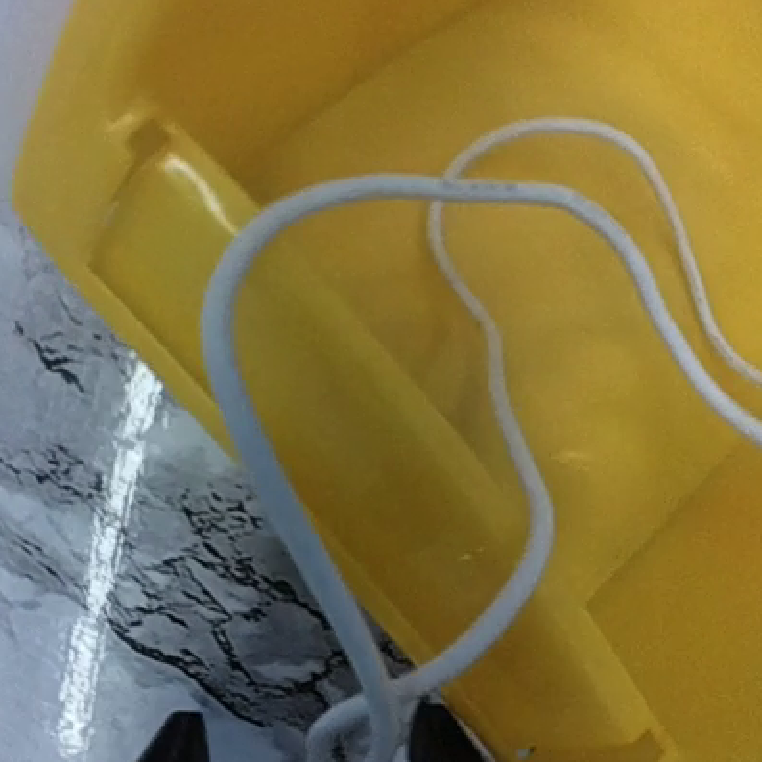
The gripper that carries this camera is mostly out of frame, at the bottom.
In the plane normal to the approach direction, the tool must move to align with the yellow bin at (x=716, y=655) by 55 mm right and 25 mm up.
